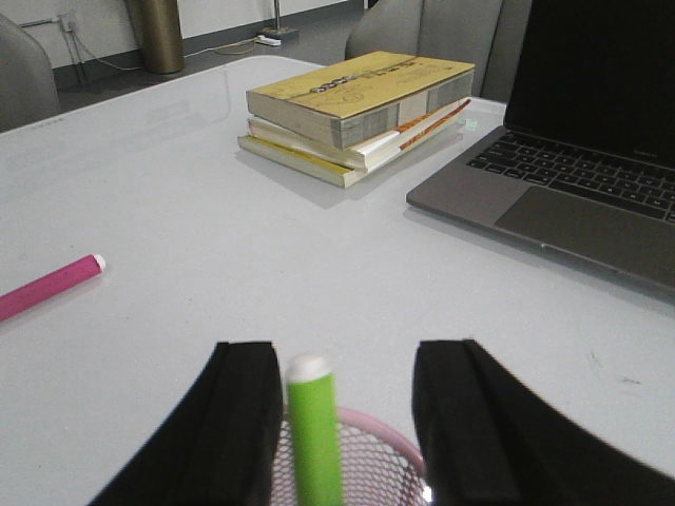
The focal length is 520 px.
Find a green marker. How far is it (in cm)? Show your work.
Location: (310, 382)
Edges: (291, 432), (338, 428)
Apparent size = √((338 − 291)² + (432 − 428)²) = 47 px
Physical size ≈ 1.4 cm
Depth = focal length × physical size ÷ apparent size = 520 × 1.4 ÷ 47 = 15.5 cm
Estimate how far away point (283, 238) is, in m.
0.43
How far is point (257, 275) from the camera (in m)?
0.39
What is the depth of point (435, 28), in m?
0.96
